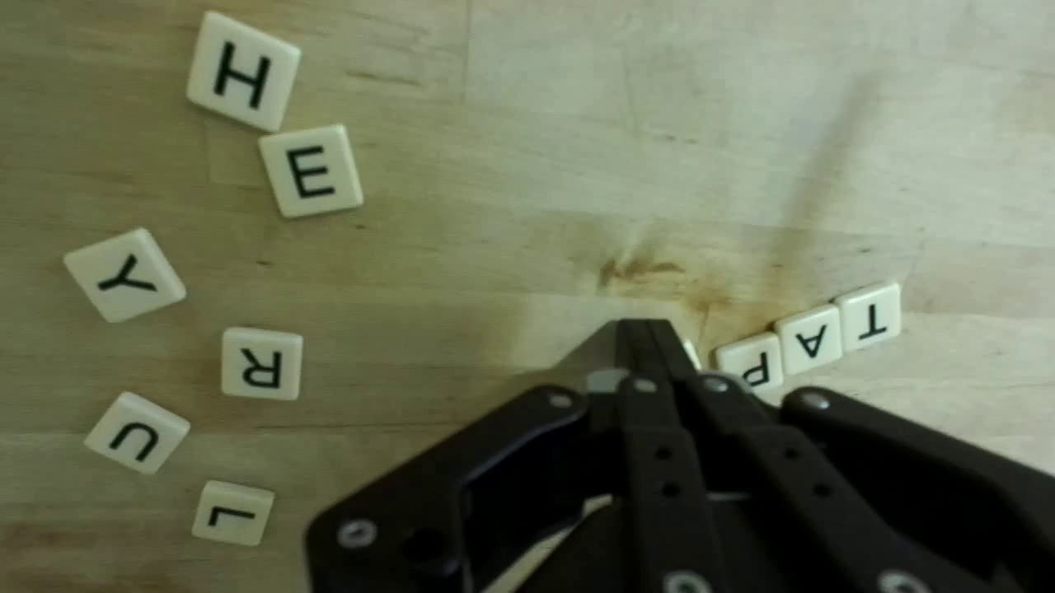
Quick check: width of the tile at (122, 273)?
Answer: 0.8 inches.
